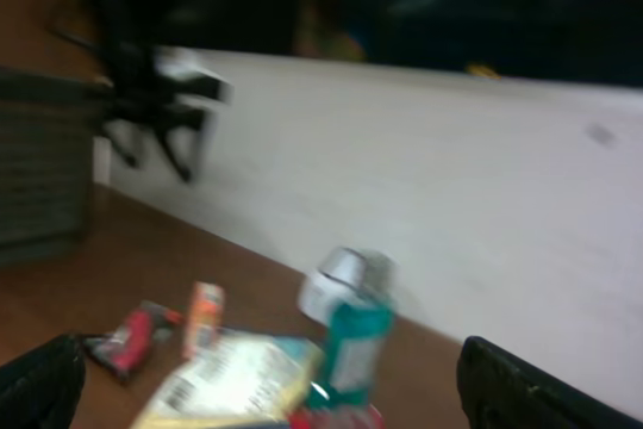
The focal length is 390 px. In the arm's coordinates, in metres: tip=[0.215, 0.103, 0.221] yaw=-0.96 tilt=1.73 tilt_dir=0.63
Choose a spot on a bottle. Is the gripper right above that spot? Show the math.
Bottle: at (363, 315)
Where the gripper would land: below the image
Offset right in the image ≈ 0.106 m
Offset up in the image ≈ 0.237 m
Image right, in the arm's axes = (cos(yaw), sin(yaw)) = (cos(-0.96), sin(-0.96)) = (0.574, -0.819)
Image up, in the arm's axes = (-sin(yaw), cos(yaw)) = (0.819, 0.574)
Move = offset right × image right + offset up × image up = 0.106 × (0.574, -0.819) + 0.237 × (0.819, 0.574) = (0.255, 0.049) m
Target = tip + move = (0.215, 0.103) + (0.255, 0.049) = (0.470, 0.152) m
Length of the move = √(0.255² + 0.049²) = 0.260 m
Lined up (within 0.02 m)? 0.260 ≥ 0.02, so no
